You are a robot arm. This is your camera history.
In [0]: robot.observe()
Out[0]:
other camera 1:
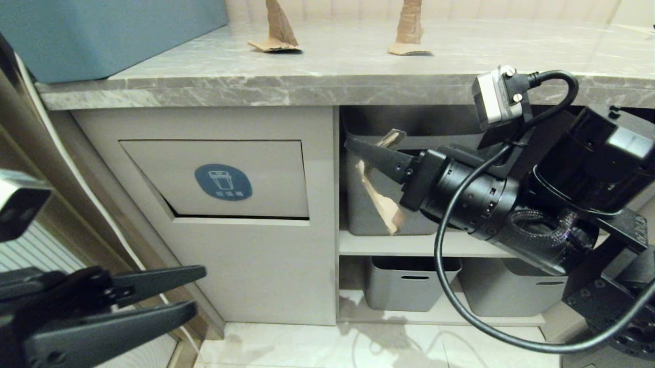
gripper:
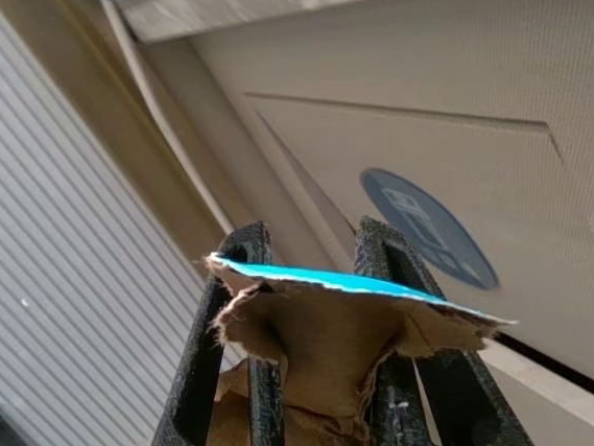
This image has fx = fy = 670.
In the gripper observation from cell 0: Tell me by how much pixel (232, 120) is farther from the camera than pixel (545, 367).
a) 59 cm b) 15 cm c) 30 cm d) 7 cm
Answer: b) 15 cm
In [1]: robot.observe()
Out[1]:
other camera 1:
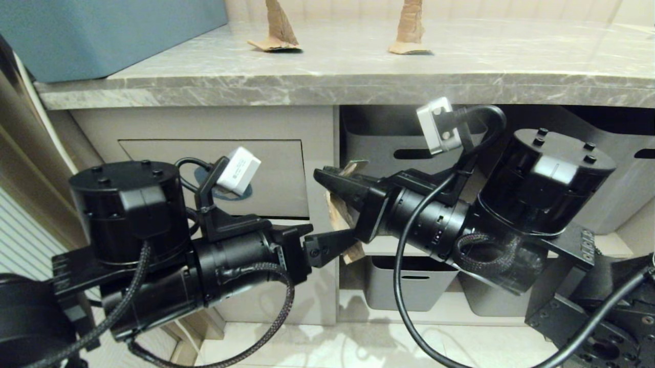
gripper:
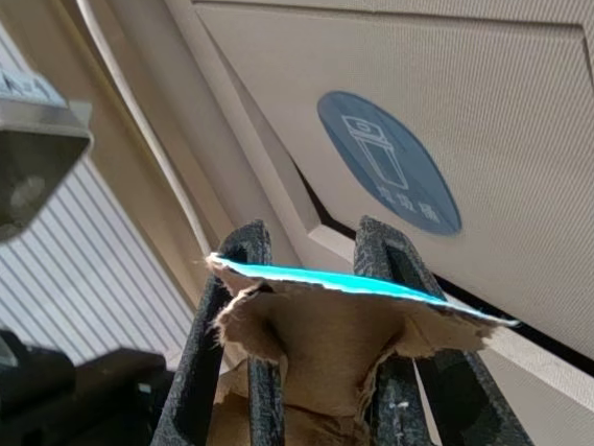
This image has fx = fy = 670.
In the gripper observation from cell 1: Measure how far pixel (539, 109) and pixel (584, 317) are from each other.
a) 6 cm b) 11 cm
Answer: b) 11 cm
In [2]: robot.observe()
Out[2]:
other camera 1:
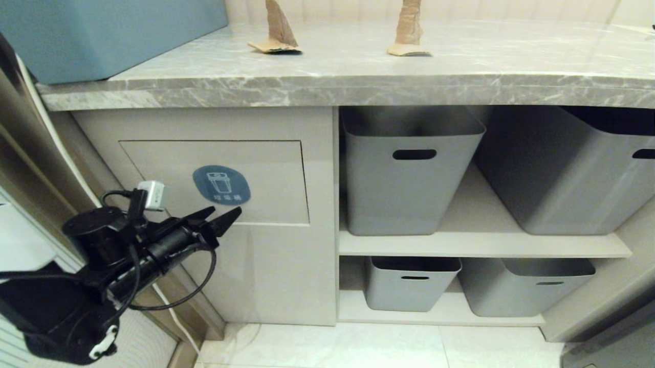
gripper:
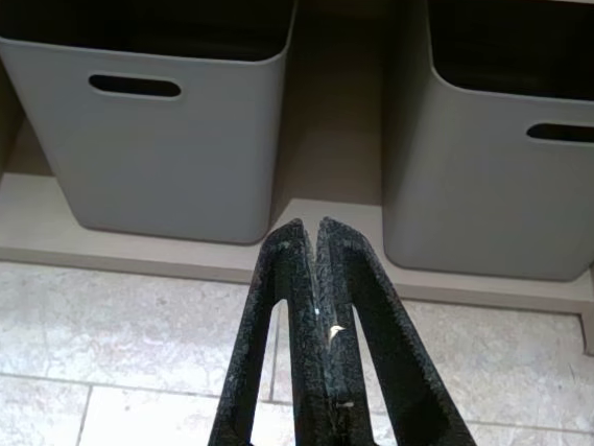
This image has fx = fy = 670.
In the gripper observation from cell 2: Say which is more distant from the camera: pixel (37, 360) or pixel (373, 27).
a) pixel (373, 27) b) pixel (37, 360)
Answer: a) pixel (373, 27)
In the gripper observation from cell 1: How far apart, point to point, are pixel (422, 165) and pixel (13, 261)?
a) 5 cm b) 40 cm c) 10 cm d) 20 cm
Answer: b) 40 cm
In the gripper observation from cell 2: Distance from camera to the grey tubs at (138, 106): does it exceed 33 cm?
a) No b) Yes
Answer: b) Yes
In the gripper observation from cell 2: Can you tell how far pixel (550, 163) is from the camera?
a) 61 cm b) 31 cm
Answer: a) 61 cm
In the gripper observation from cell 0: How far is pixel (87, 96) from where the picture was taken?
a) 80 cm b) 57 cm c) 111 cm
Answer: b) 57 cm
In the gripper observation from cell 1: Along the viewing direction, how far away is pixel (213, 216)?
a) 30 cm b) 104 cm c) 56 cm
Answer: c) 56 cm
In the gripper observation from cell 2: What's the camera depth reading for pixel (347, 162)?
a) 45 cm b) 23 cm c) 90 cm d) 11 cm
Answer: c) 90 cm
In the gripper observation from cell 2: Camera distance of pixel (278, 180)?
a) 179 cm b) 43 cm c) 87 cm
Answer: c) 87 cm
